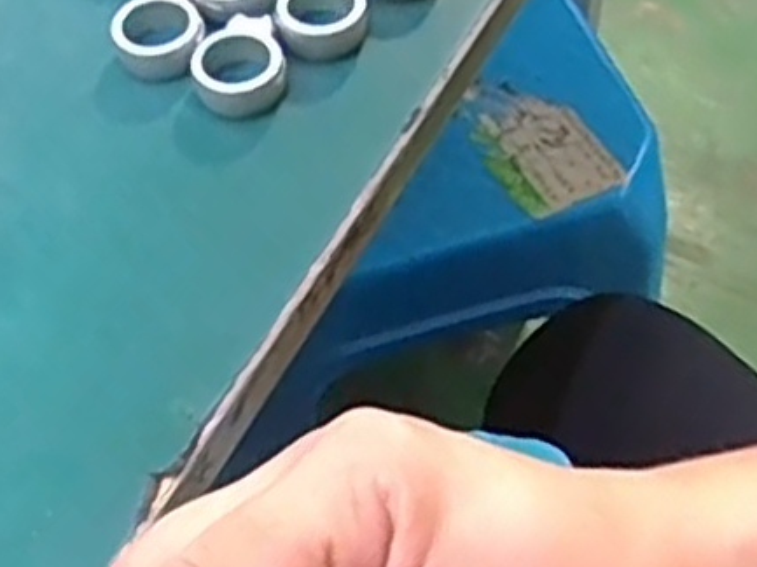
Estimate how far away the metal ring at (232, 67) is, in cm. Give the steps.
Edge pixels: (238, 14), (238, 119)
True size ~ 2.9 cm
Size in pixels = 119 - 14 = 105 px
Focal length ~ 1150 px
Distance from the camera = focal length * true size / size in pixels = 1150 * 2.9 / 105 = 31.8 cm
